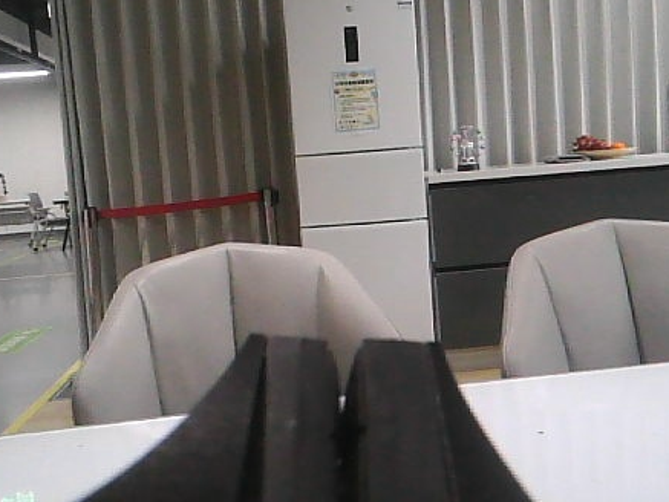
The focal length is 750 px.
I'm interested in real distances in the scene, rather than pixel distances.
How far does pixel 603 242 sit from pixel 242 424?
1173 mm

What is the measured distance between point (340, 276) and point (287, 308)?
0.327 ft

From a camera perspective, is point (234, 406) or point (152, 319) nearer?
point (234, 406)

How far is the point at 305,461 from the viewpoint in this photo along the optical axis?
3.47 inches

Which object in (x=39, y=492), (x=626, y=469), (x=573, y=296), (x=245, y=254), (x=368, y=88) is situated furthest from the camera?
(x=368, y=88)

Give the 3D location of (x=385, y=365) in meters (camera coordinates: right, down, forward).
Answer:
(0.007, 0.016, 0.107)

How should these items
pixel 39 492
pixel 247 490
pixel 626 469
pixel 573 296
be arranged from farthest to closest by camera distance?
pixel 573 296, pixel 39 492, pixel 626 469, pixel 247 490

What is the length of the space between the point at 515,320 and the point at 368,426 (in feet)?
3.340

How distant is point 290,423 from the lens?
0.311 feet

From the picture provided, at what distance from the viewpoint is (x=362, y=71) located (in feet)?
10.589

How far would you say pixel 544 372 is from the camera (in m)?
1.060

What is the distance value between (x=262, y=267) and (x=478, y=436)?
1.133 metres

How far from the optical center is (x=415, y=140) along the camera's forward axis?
327.3 centimetres

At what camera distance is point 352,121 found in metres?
3.257

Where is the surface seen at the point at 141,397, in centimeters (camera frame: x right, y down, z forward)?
(-27.7, 20.9, 109.5)

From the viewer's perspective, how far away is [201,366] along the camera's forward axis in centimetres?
116.6

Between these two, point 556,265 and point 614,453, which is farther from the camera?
point 556,265

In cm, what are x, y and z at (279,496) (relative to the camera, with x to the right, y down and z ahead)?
(-0.6, 2.6, 8.2)

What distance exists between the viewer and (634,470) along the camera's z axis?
661mm

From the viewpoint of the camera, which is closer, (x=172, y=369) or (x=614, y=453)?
(x=614, y=453)

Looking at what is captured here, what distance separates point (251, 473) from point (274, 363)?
1.02 inches

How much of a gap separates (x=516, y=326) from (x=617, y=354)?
0.609 feet

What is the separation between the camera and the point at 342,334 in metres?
1.155
